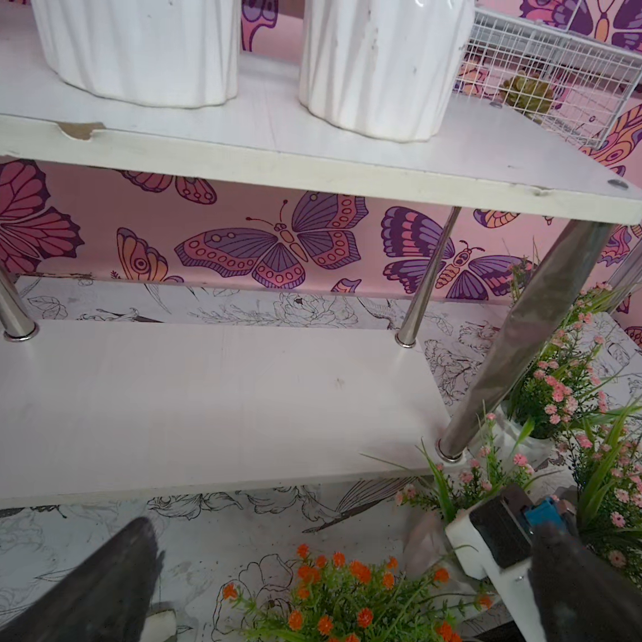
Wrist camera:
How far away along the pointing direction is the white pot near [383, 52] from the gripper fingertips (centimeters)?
roughly 16.1 cm
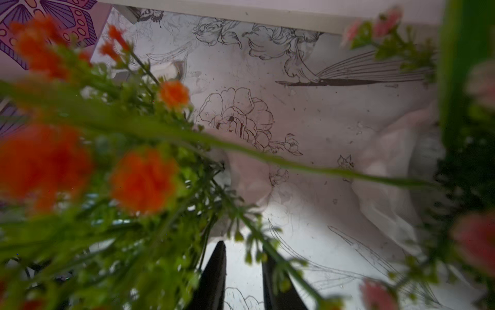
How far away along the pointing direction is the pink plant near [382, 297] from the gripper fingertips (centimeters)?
roughly 1.5 cm
